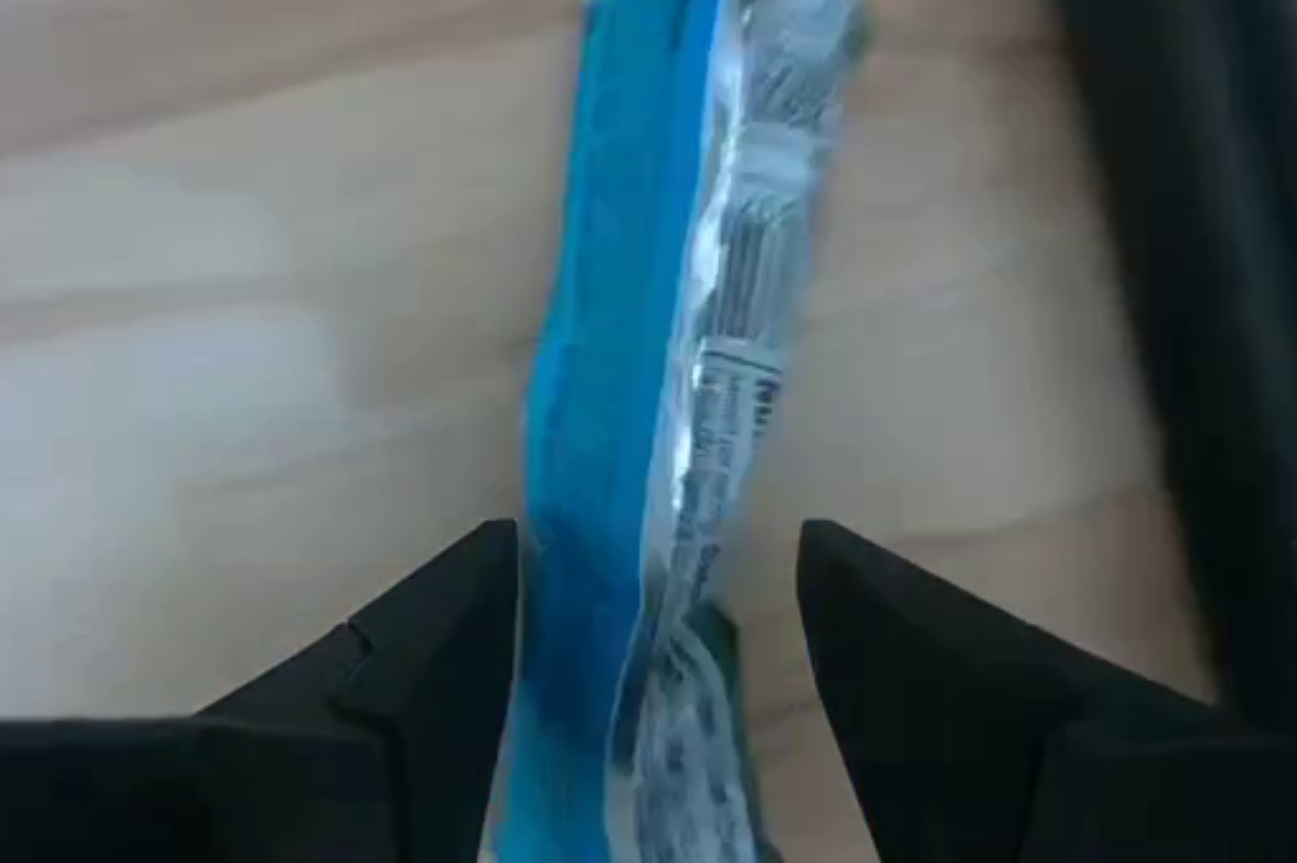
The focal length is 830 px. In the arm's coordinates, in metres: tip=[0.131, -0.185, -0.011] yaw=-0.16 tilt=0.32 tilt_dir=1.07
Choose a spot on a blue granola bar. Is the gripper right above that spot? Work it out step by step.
Blue granola bar: pixel (656, 382)
Going straight down, the gripper lands at: (662, 551)
Offset right in the picture ≈ -0.004 m
Offset up in the picture ≈ 0.022 m
Picture right, in the arm's axes = (cos(yaw), sin(yaw)) = (cos(-0.16), sin(-0.16)) = (0.987, -0.159)
Picture up, in the arm's axes = (-sin(yaw), cos(yaw)) = (0.159, 0.987)
Move = offset right × picture right + offset up × picture up = -0.004 × (0.987, -0.159) + 0.022 × (0.159, 0.987) = (0.000, 0.022) m
Target = tip + move = (0.131, -0.185) + (0.000, 0.022) = (0.131, -0.163) m
Length of the move = √(0.000² + 0.022²) = 0.022 m
Lined up (within 0.02 m)? 0.022 ≥ 0.02, so no
